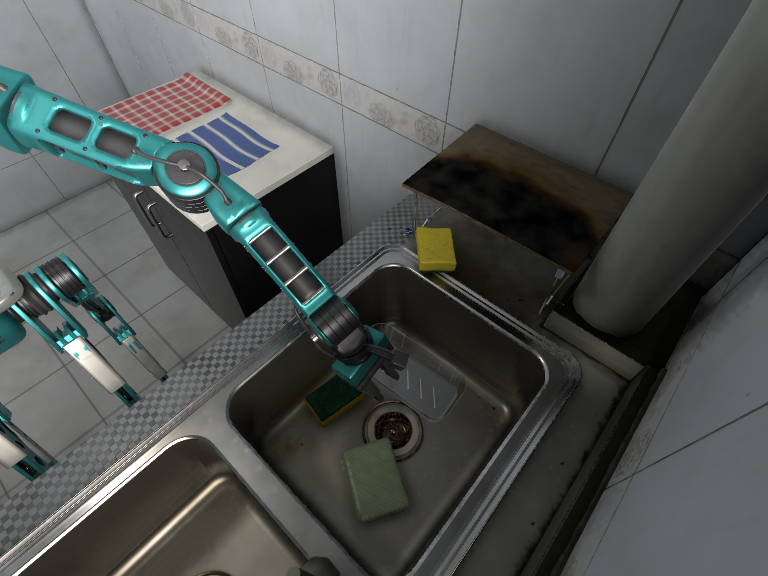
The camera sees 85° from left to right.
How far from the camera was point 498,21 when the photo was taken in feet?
2.107

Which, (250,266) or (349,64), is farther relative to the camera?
(250,266)

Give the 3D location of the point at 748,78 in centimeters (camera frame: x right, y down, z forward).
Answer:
(31.0, -17.8, 35.5)

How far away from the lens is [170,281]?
5.771 feet

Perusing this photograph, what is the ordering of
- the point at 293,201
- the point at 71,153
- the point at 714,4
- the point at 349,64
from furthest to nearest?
the point at 293,201 → the point at 349,64 → the point at 71,153 → the point at 714,4

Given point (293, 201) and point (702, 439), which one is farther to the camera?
point (293, 201)

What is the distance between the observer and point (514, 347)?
687mm

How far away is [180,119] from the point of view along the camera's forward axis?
119.5cm

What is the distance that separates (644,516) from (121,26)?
212.2cm

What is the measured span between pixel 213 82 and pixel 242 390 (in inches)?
44.34

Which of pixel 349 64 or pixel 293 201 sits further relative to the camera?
pixel 293 201

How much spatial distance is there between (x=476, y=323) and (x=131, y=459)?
0.548 metres

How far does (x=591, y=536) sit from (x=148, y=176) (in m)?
0.699

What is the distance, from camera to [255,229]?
598 mm

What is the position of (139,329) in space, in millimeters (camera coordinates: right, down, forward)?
(-944, 160, 1615)

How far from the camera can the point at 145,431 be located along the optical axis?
1.908 ft

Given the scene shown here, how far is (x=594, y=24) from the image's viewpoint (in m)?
0.560

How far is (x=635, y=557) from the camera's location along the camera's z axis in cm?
31.1

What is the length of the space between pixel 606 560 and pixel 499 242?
0.554 meters

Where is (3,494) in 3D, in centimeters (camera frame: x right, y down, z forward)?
(-114.6, 62.2, 125.9)

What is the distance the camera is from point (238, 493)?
69.6 cm

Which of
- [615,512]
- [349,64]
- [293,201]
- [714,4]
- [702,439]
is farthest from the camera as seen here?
[293,201]

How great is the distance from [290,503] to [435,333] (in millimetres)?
420
